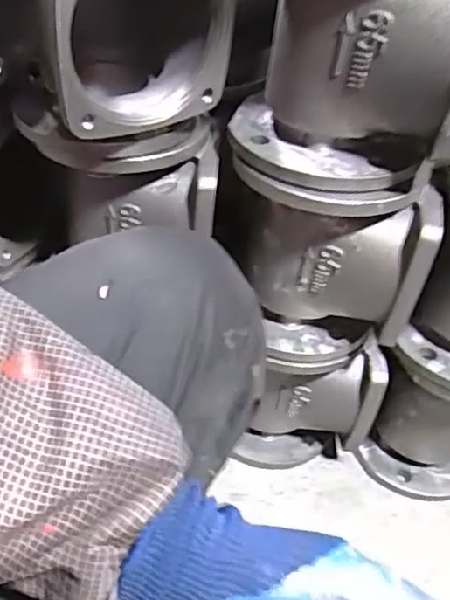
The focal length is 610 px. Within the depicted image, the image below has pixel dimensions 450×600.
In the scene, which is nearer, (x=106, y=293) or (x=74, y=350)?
(x=74, y=350)

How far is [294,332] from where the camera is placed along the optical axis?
66.3 centimetres

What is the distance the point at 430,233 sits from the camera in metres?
0.542

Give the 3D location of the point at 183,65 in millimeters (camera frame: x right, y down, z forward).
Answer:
(-37, -202, 537)

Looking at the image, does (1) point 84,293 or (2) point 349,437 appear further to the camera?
(2) point 349,437

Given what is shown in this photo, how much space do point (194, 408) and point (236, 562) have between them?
0.089m

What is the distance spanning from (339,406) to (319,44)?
0.399 meters

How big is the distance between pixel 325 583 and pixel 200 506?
0.056m

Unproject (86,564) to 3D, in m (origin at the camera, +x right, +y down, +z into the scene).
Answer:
(-0.052, 0.099, 0.219)

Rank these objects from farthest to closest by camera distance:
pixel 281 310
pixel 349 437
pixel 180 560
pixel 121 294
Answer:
pixel 349 437, pixel 281 310, pixel 121 294, pixel 180 560

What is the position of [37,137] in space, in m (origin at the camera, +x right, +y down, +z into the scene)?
(-0.168, -0.144, 0.537)

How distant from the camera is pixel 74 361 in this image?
0.830 ft

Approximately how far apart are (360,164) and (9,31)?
37.4 cm

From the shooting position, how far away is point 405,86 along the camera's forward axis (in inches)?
18.98

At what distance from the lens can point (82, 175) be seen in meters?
0.637

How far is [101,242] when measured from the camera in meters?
0.324

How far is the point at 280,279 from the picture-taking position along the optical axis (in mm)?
623

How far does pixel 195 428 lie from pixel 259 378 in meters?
0.044

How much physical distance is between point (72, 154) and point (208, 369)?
1.029 ft

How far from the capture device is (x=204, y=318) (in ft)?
0.993

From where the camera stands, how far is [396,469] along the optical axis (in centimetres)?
78.3

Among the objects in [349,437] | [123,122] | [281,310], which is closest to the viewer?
[123,122]

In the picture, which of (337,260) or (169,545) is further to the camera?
(337,260)
